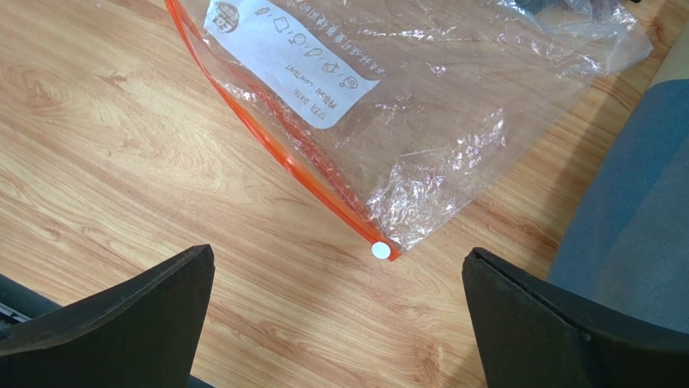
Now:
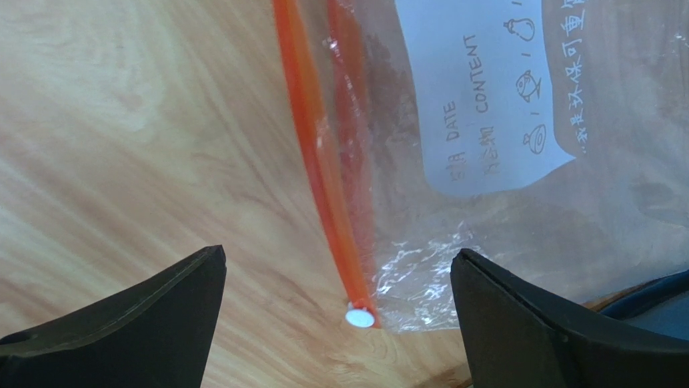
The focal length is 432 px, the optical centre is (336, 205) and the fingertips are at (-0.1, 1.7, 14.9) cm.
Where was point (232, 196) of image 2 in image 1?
[271, 202]
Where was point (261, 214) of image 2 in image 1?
[289, 206]
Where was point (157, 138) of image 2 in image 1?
[227, 187]
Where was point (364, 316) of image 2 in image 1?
[381, 246]
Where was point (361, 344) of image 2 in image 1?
[410, 283]
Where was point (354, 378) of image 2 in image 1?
[430, 321]
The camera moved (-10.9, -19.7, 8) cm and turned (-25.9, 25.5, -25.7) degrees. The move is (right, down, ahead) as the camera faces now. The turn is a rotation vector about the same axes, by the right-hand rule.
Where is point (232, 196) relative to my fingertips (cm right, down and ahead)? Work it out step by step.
In image 1: (271, 202)
Lens distortion: small
Corrected for the turn = (271, 202) rotated by (25.9, -25.5, 25.7) degrees = (86, -123)
Disparity in y = -123 - 196 = -319 px
Pixels from centre = -123 - 205 = -328 px
Depth = (focal length · move down - pixels from centre · move ahead) / disparity = (432 · (-19.7) - (-328) · 8) / (-319) = (-8510.4 - (-2624)) / (-319) = -5886.4 / (-319) = 18.5 cm
Right of the camera = (x - centre x) · depth / focal length = (232 - 336) · 18.5 / 432 = -4.5 cm
Down from the camera = (y - centre y) · depth / focal length = (196 - 205) · 18.5 / 432 = -0.4 cm
From the fingertips = (right, down, depth) - fingertips = (-4.5, -0.4, 18.5) - (-0.1, 1.7, 14.9) = (-4.4, -2.1, 3.6) cm
Would the fingertips close on that exact spot? no
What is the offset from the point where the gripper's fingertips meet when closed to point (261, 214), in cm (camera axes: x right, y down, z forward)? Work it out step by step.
In image 1: (289, 206)
Lens distortion: small
Corrected for the turn = (289, 206) rotated by (25.9, -25.5, 25.7) degrees = (110, -101)
Disparity in y = -101 - 214 = -315 px
Pixels from centre = -101 - 205 = -306 px
Depth = (focal length · move down - pixels from centre · move ahead) / disparity = (432 · (-19.7) - (-306) · 8) / (-315) = (-8510.4 - (-2448)) / (-315) = -6062.4 / (-315) = 19.2 cm
Right of the camera = (x - centre x) · depth / focal length = (261 - 336) · 19.2 / 432 = -3.3 cm
Down from the camera = (y - centre y) · depth / focal length = (214 - 205) · 19.2 / 432 = 0.4 cm
From the fingertips = (right, down, depth) - fingertips = (-3.3, 0.4, 19.2) - (-0.1, 1.7, 14.9) = (-3.2, -1.3, 4.3) cm
Would the fingertips close on that exact spot? no
